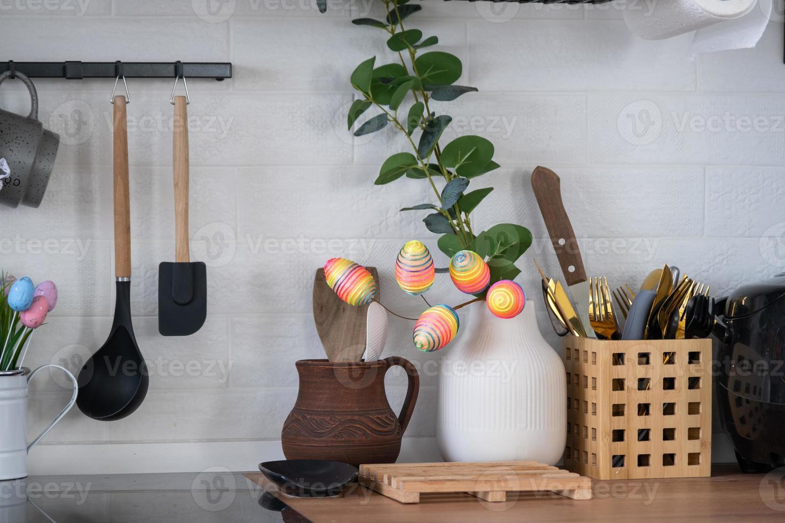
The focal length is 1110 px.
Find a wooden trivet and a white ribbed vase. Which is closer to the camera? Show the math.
Wooden trivet: pixel (472, 480), depth ~ 93.2 cm
White ribbed vase: pixel (501, 391), depth ~ 102.7 cm
Compare the depths: 93.2 < 102.7
Answer: wooden trivet
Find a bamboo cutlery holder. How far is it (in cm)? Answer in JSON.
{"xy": [637, 407], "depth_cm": 103.4}
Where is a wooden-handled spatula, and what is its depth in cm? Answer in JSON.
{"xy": [183, 270], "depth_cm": 107.4}
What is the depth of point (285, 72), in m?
1.14
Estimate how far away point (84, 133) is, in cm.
111.4
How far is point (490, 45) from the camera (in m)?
1.16
